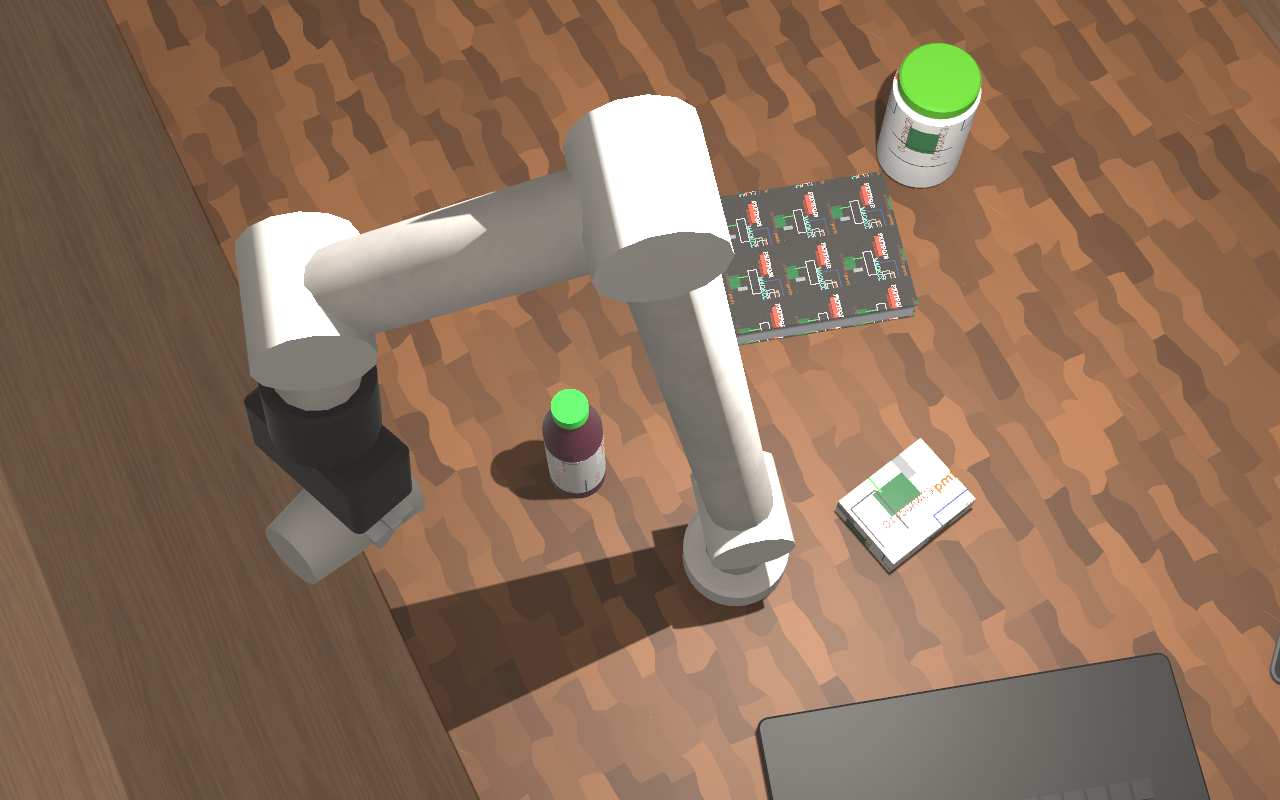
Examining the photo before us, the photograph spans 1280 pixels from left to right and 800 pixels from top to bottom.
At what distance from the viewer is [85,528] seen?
2365 mm

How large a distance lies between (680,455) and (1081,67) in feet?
1.880

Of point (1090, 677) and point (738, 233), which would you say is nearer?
point (1090, 677)

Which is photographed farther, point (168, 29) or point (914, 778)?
point (168, 29)

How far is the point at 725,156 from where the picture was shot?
5.005ft

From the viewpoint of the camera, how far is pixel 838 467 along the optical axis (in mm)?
1405

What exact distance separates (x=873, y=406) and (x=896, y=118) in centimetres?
26.2

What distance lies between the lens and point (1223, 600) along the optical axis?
1.357 metres

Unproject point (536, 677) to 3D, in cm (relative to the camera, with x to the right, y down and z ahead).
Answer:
(-8.8, 23.5, 133.5)

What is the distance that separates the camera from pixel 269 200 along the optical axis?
1.510 metres

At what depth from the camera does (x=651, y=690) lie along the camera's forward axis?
4.364ft

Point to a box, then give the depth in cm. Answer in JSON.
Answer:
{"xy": [905, 504], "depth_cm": 136.2}

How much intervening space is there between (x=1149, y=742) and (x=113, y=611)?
157.0 centimetres

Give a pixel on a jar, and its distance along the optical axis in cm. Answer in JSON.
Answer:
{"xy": [929, 114], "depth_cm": 139.5}

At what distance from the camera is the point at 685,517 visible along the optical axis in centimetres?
138.8

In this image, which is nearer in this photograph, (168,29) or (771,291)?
(771,291)

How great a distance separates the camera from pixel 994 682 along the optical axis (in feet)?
4.328

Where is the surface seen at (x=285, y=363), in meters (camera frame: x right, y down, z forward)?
(-0.189, -0.020, 0.841)

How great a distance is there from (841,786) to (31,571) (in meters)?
1.502
